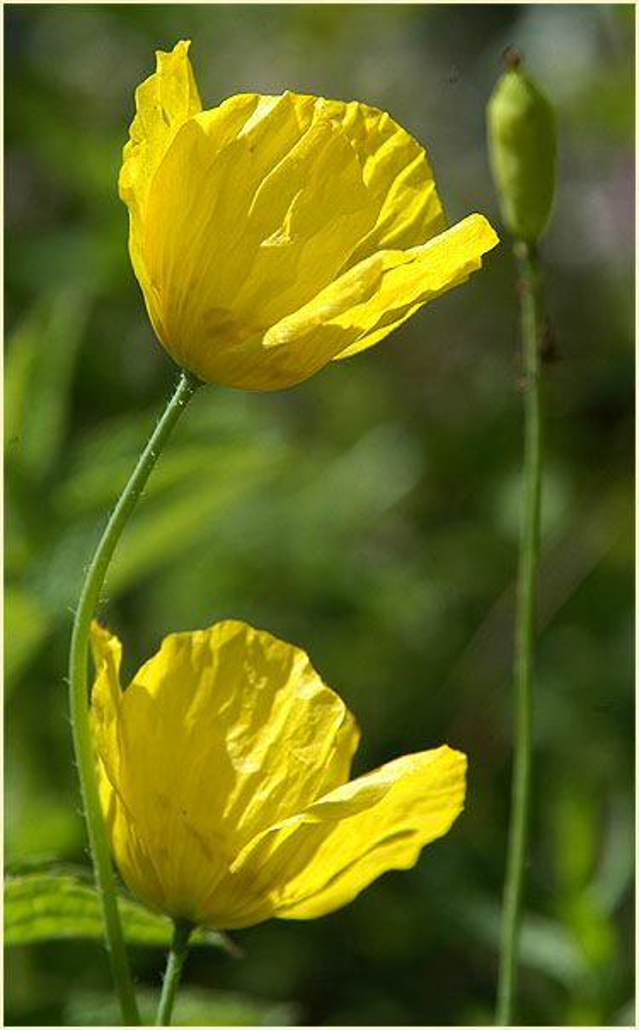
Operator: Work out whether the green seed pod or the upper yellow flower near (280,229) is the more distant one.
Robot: The green seed pod
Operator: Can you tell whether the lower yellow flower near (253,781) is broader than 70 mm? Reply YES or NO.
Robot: NO
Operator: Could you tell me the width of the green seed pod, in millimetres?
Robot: 11 mm
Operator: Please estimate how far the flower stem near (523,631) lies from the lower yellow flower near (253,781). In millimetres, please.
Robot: 56 mm
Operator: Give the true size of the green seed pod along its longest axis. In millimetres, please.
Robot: 32 mm
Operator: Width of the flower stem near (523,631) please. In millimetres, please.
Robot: 2 mm
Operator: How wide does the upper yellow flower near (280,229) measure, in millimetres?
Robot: 51 mm
